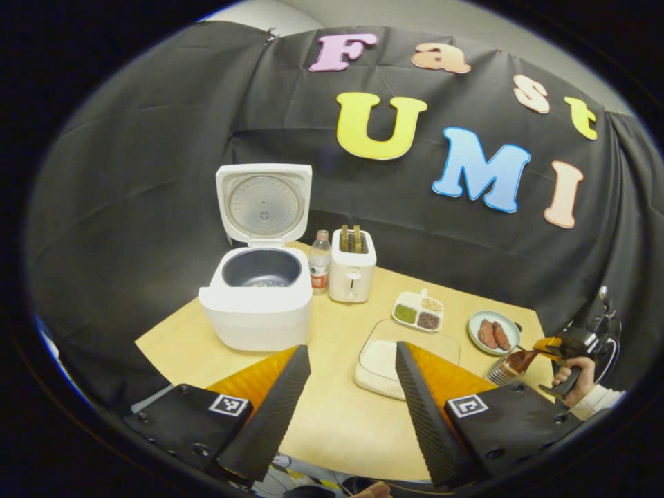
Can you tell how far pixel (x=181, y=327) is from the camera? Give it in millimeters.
507

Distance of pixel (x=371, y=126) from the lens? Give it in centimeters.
72.3

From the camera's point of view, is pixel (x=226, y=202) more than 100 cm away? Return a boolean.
false

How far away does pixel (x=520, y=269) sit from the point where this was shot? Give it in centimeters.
69.8

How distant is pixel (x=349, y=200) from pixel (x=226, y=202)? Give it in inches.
20.1

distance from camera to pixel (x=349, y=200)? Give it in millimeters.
901

